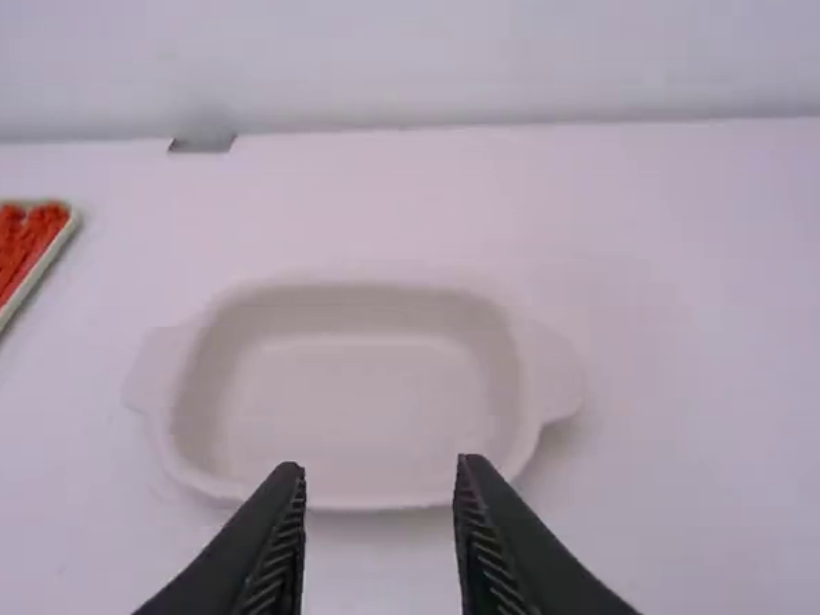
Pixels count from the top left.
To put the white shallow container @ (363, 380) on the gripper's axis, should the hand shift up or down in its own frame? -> Down
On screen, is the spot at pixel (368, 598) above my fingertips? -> No
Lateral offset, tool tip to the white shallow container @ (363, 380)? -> Left 0.011m
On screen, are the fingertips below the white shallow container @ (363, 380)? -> Yes
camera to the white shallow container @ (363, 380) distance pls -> 0.334m
